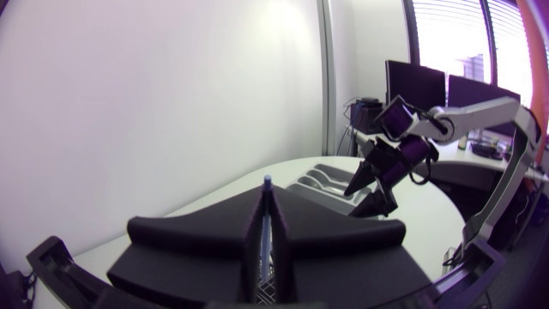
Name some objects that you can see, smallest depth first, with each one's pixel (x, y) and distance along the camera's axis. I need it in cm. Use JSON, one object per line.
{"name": "gray cutlery tray", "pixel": [323, 184], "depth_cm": 75.7}
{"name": "black computer monitor", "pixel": [423, 87], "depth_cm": 99.9}

